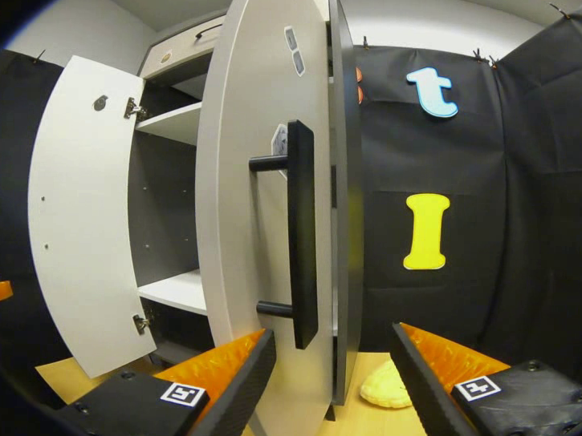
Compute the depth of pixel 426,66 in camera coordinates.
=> 80.4 centimeters
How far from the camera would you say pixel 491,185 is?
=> 75.8 centimeters
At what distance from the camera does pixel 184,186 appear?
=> 73.2 centimeters
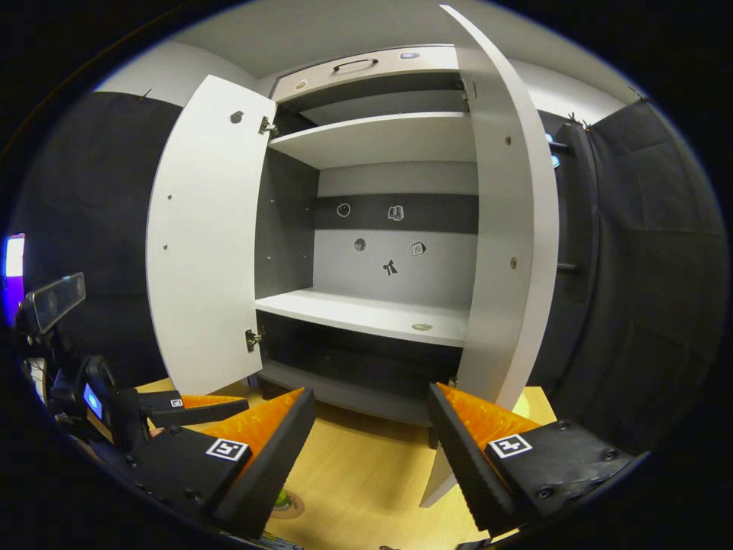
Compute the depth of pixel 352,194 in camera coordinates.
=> 69.3 centimeters
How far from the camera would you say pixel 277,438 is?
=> 7.9 centimeters
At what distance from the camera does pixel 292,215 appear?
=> 64.0 centimeters
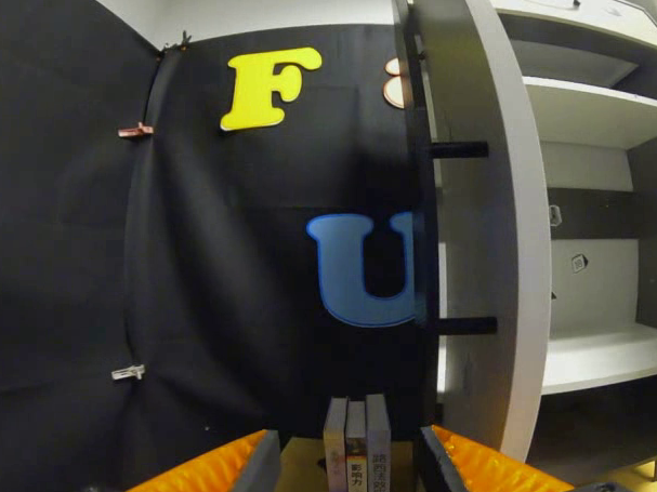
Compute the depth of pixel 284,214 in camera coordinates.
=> 86.5 centimeters
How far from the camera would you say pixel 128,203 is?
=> 82.0 centimeters
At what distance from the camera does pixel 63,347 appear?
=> 56.3 centimeters
